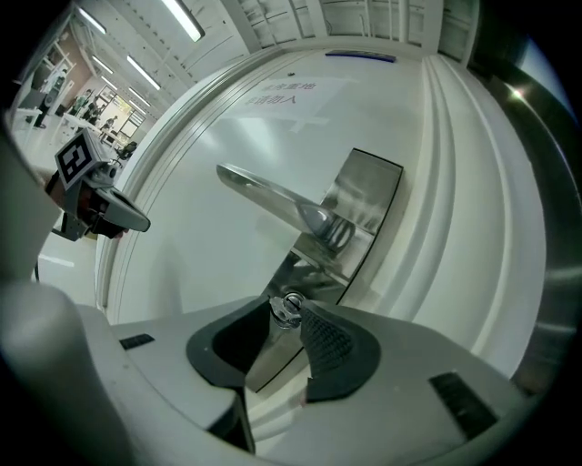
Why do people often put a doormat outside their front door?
So that people can wipe dirt and water off their shoes before going inside.
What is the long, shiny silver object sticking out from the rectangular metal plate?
A door handle
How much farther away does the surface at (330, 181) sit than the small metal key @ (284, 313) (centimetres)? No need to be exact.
3
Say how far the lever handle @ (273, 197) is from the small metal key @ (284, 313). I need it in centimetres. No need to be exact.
12
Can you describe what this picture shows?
A gripper's two dark-tipped fingers reach toward the lock below a shiny lever handle on a white door, with another device bearing a black-and-white square marker at the left and a bright room behind it.
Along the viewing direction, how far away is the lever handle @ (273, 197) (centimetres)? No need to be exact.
9
